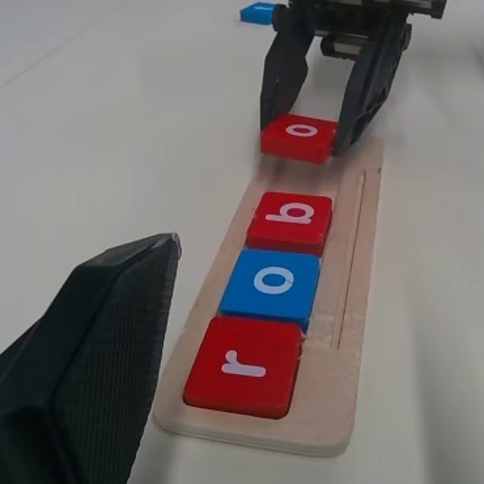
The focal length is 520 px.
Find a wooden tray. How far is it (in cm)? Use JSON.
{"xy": [315, 429], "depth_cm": 13.9}
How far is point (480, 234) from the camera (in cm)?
20.7
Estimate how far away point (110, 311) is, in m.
0.07
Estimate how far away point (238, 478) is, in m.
0.13
